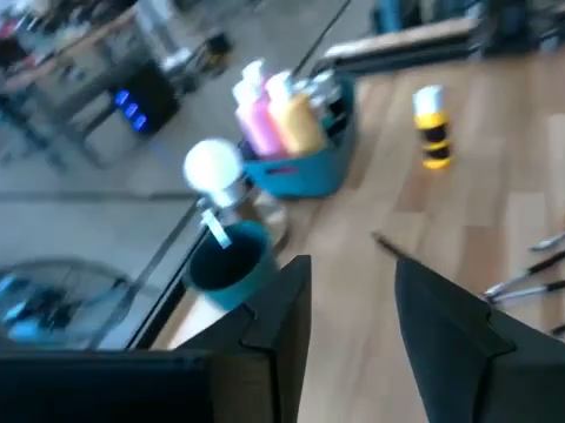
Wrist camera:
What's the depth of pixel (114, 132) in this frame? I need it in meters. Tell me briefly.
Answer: About 3.96 m.
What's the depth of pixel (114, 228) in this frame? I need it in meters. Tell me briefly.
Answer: About 2.53 m.
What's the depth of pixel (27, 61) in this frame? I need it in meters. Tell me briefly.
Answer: About 3.05 m.
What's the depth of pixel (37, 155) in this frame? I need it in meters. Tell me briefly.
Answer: About 4.08 m.
